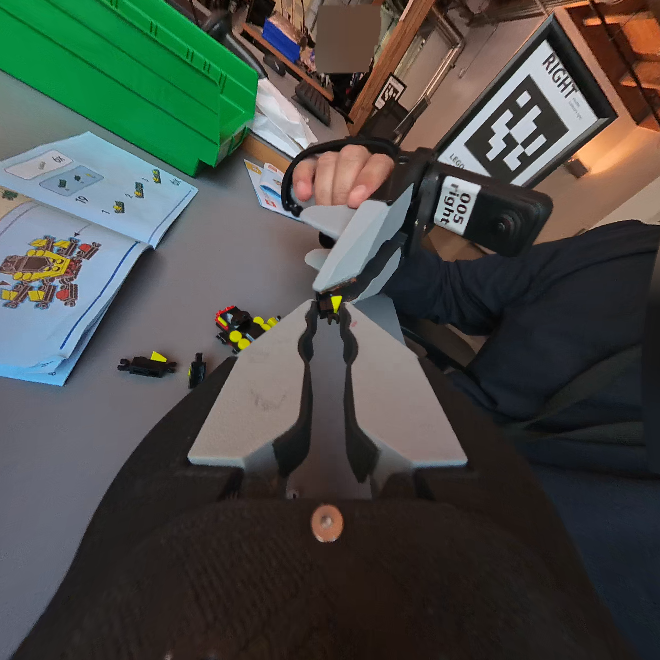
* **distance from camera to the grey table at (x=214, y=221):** 11.6 inches
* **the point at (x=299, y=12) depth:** 165.6 inches
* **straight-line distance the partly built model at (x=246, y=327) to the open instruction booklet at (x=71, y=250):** 4.4 inches
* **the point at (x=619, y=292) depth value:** 10.8 inches
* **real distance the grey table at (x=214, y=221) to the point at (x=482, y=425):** 12.2 inches
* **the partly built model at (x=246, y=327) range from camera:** 7.9 inches
